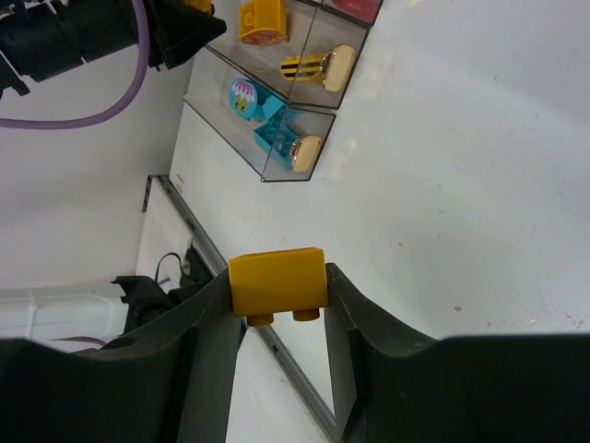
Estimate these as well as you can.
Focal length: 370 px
Comparing the spot at pixel (x=456, y=313) with the spot at pixel (x=318, y=351), the object at greater depth is the spot at pixel (x=318, y=351).
Weighing the spot at pixel (x=282, y=35) against the spot at pixel (x=183, y=424) for camera distance, the nearer is the spot at pixel (x=183, y=424).
The distance of the spot at pixel (x=318, y=351) from the spot at pixel (x=456, y=313) is about 18cm.
Relative to the camera, the spot at pixel (x=304, y=381) sits at a depth of 44cm.
From the look of it, the spot at pixel (x=238, y=121) is 50cm from the camera.
The range from the camera to the spot at pixel (x=369, y=149) is 34cm.
Measured point to point, the spot at pixel (x=369, y=149) and the spot at pixel (x=282, y=35) are 17cm apart.
The direct distance between the spot at pixel (x=238, y=121) and the spot at pixel (x=304, y=381) works out to 35cm.
